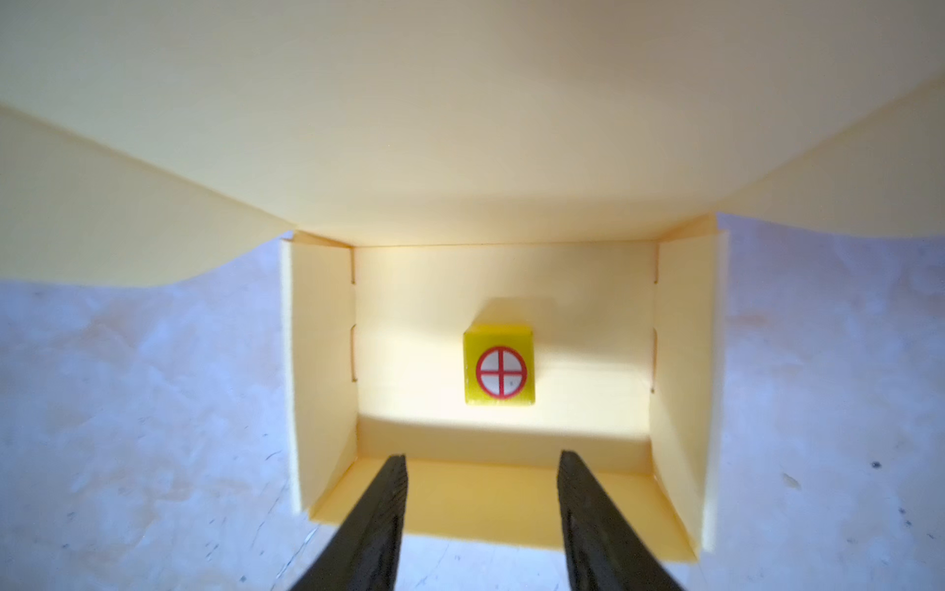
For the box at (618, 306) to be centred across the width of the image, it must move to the left.
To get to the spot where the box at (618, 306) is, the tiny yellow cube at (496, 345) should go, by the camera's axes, 5.6 cm to the right, 1.4 cm up and 1.4 cm forward.
